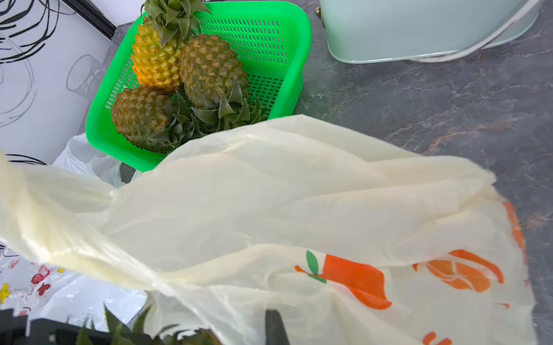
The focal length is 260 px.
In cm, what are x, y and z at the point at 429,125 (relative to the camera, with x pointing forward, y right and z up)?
(32.2, 18.6, 5.3)

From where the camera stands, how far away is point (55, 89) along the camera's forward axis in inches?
25.00

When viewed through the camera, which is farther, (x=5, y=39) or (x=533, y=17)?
(x=5, y=39)

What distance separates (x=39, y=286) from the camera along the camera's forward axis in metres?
0.428

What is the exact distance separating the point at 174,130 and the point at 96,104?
19.3 cm

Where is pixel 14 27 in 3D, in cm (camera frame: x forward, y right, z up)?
(55.8, -59.9, 30.8)

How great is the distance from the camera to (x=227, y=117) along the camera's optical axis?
1.136ft

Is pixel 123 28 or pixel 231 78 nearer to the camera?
pixel 231 78

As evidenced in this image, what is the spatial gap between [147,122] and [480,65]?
45.2 cm

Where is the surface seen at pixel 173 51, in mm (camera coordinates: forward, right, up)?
(407, -167, 182)

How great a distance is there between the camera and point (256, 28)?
38.1cm

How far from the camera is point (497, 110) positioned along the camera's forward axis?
30.1cm

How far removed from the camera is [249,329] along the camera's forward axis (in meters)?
0.081

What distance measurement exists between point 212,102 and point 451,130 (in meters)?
0.302

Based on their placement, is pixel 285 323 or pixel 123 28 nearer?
pixel 285 323

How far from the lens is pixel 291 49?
372 millimetres

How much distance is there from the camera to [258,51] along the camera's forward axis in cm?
41.7

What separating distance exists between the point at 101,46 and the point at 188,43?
533mm

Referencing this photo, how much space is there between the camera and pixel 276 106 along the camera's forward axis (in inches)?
11.70

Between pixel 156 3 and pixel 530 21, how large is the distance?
458 millimetres

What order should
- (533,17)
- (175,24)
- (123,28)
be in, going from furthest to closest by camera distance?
(123,28), (175,24), (533,17)

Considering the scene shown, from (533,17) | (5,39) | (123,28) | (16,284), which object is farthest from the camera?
(123,28)

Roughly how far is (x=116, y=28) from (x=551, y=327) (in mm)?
1008
